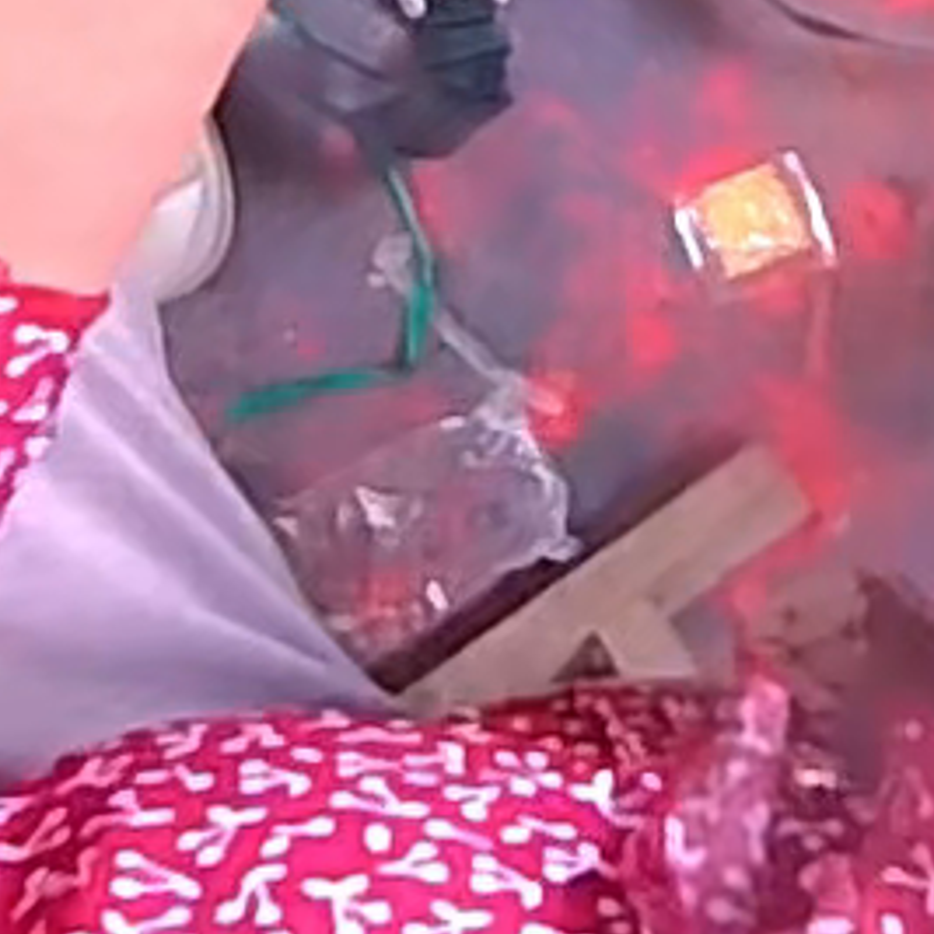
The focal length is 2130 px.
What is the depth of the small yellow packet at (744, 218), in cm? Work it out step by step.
Endpoints: (680, 250), (822, 197)
Physical size ≈ 5.9 cm
Size in pixels = sqrt((822 - 680)^2 + (250 - 197)^2) = 152 px
Distance = focal length * physical size / size in pixels = 2130 * 5.9 / 152 = 82.7 cm
